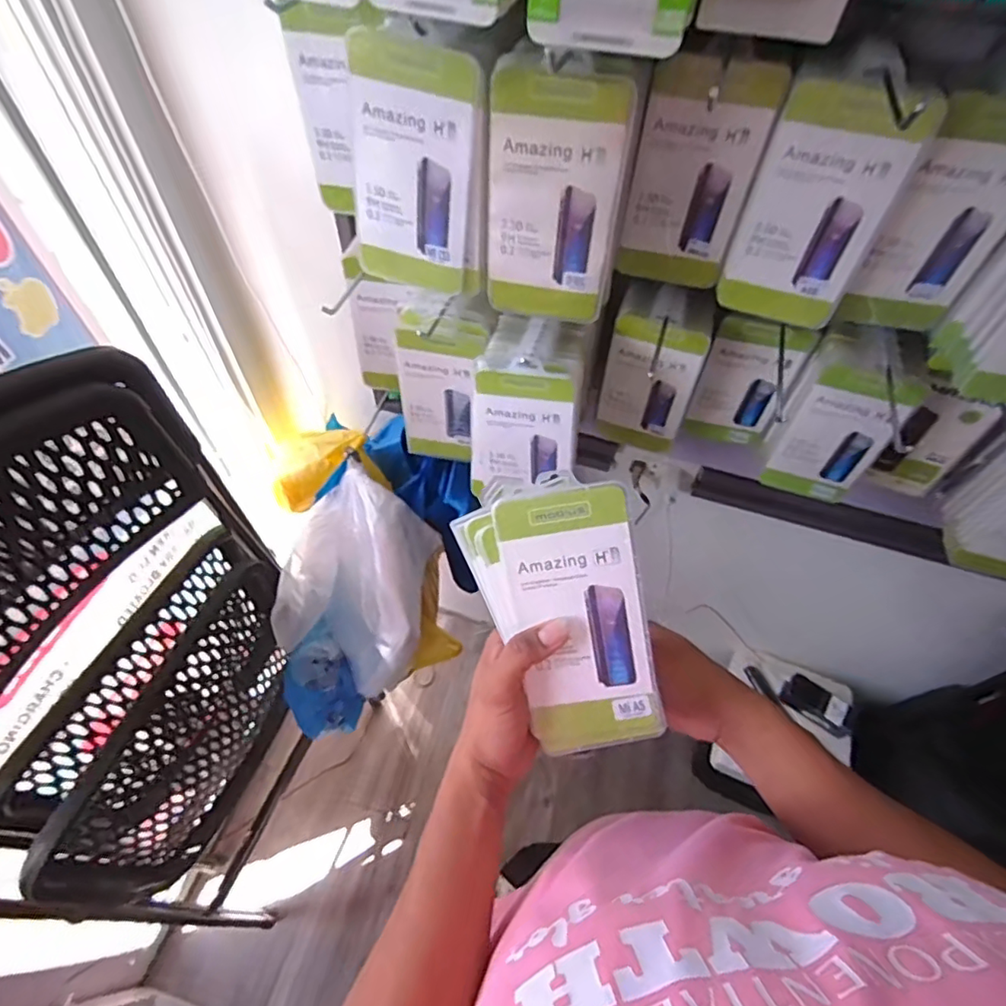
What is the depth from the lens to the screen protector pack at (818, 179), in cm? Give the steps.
Edge pixels: (889, 62), (761, 319)
True size across the view ≈ 20.9 cm
Size in the image = sqrt((889 - 761)^2 + (319 - 62)^2) = 287 px
Focal length ≈ 580 px
Depth = focal length * true size / size in the image = 580 * 20.9 / 287 = 42.2 cm
